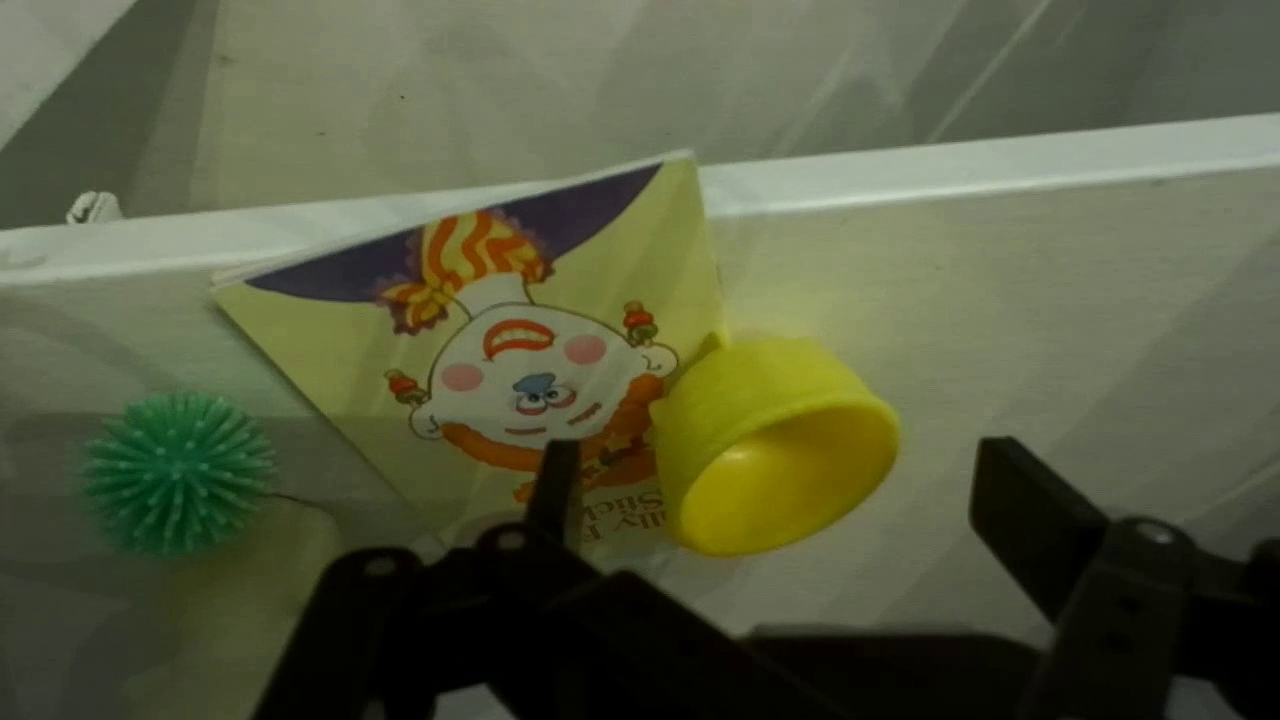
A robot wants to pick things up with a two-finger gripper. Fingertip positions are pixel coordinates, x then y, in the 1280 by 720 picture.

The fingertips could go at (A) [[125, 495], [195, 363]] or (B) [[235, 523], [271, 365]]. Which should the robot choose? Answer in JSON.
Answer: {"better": "A", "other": "blocked"}

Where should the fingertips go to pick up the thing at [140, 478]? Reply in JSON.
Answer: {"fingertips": [[44, 472], [353, 421]]}

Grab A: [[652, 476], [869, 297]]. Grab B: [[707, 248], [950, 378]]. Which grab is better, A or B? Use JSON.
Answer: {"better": "A", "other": "slips"}

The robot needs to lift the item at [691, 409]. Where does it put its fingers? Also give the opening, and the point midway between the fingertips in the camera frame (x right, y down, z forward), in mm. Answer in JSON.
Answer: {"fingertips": [[612, 447], [910, 359]], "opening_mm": 81, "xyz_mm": [29, 10, 192]}

